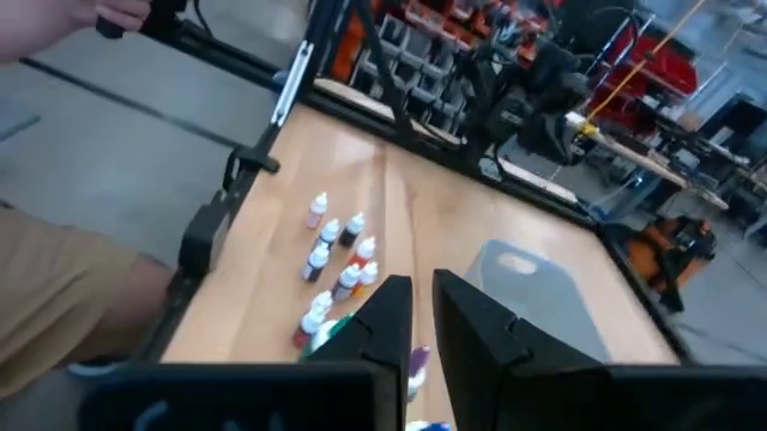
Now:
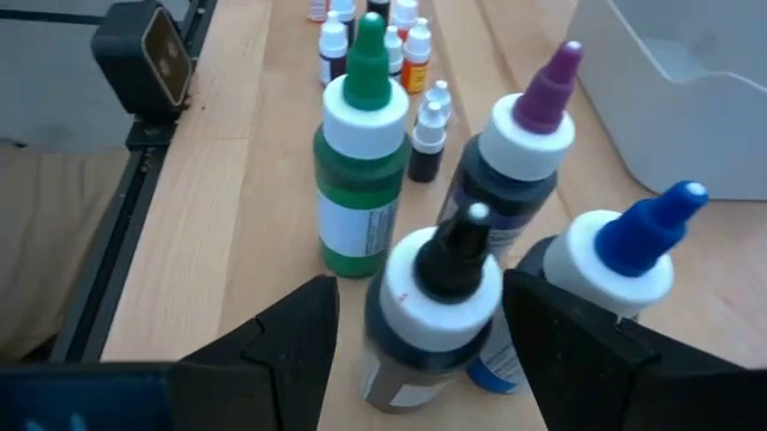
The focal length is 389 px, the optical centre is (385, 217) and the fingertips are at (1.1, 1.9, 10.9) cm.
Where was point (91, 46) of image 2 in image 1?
[184, 233]
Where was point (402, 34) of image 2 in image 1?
[360, 262]
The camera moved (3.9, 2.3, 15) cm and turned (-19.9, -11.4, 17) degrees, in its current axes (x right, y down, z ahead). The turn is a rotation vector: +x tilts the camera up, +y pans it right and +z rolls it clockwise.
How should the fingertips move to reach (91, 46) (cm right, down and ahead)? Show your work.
Match in image 1: (184, 233)
Lens distortion: small
Without the rotation = (184, 233) rotated by (19.9, 11.4, -17) degrees = (263, 145)
Disparity in x = 263 - 91 = 172 px
Pixels from centre = 263 - 385 = -122 px
Depth = (focal length × move right - pixels from centre × move ahead) / disparity = (389 × 3.9 - (-122) × 15) / 172 = (1517.1 - (-1830)) / 172 = 3347.1 / 172 = 19.5 cm
Right of the camera ≈ -14.9 cm
Down from the camera ≈ -8.7 cm
From the fingertips = (right, down, depth) - fingertips = (-14.9, -8.7, 19.5) - (1.1, 1.9, 10.9) = (-16.0, -10.6, 8.6) cm
Between the fingers? no
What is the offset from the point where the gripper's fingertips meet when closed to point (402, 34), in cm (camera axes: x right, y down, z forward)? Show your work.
Match in image 1: (360, 262)
Lens distortion: small
Without the rotation = (360, 262) rotated by (19.9, 11.4, -17) degrees = (432, 120)
Disparity in y = 120 - 34 = 86 px
Pixels from centre = 120 - 217 = -97 px
Depth = (focal length × move down - pixels from centre × move ahead) / disparity = (389 × 2.3 - (-97) × 15) / 86 = (894.7 - (-1455)) / 86 = 2349.7 / 86 = 27.3 cm
Right of the camera = (x - centre x) × depth / focal length = (402 - 385) × 27.3 / 389 = 1.2 cm
Down from the camera = (y - centre y) × depth / focal length = (34 - 217) × 27.3 / 389 = -12.8 cm
From the fingertips = (right, down, depth) - fingertips = (1.2, -12.8, 27.3) - (1.1, 1.9, 10.9) = (0.1, -14.7, 16.4) cm
Between the fingers? no
